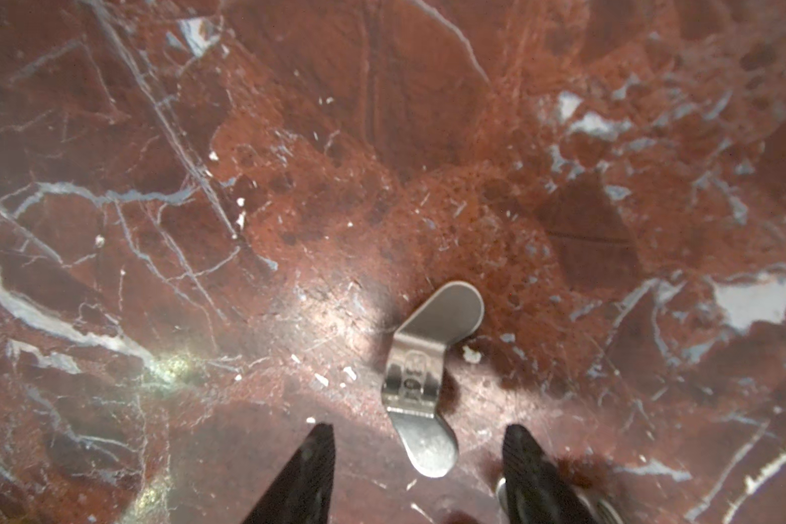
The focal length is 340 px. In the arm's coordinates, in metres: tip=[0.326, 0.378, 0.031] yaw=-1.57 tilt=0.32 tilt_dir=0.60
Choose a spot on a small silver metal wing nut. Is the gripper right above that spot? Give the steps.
Small silver metal wing nut: at (416, 376)
Going straight down, the gripper lands at: (421, 424)
Gap right in the image ≈ -0.002 m
Gap up in the image ≈ 0.016 m
Image right, in the arm's axes = (cos(yaw), sin(yaw)) = (cos(-1.57), sin(-1.57)) = (0.001, -1.000)
Image up, in the arm's axes = (-sin(yaw), cos(yaw)) = (1.000, 0.001)
Move = gap right · image right + gap up · image up = -0.002 · (0.001, -1.000) + 0.016 · (1.000, 0.001) = (0.016, 0.002) m
Target = tip + move = (0.326, 0.378) + (0.016, 0.002) = (0.342, 0.380) m
Length of the move = √(0.016² + 0.002²) = 0.016 m
Lined up (within 0.02 m)? 0.016 < 0.02, so yes
